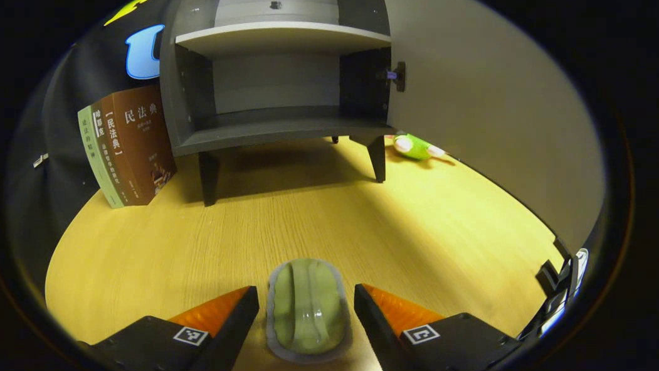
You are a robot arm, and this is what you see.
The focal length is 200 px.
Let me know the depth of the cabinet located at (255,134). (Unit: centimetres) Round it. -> 25 cm
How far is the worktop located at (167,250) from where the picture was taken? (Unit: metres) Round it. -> 0.20 m
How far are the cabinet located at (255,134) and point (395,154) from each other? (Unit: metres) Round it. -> 0.38 m
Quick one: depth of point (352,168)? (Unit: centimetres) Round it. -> 43 cm
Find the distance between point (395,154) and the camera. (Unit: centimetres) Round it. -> 52 cm
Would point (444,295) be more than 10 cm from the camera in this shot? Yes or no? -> Yes
